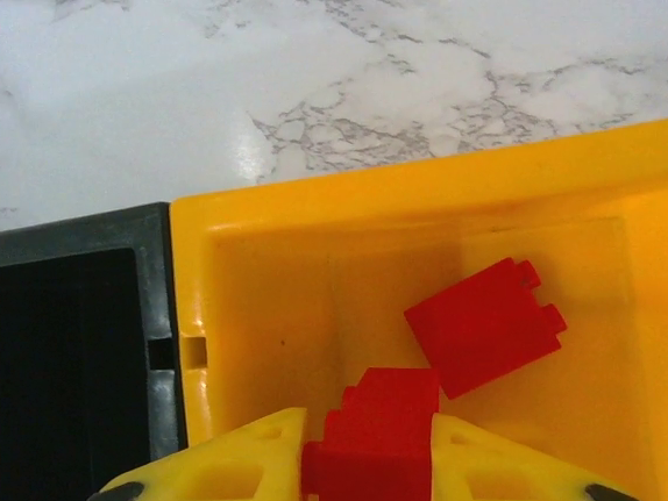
> From the camera's view, to reach the yellow-orange bin at (300, 274), which way must the red lego at (482, 328) travel horizontally?
left
> Is the 2 centimeters opening of the gripper wide enough for the red lego at (482, 328)?
no
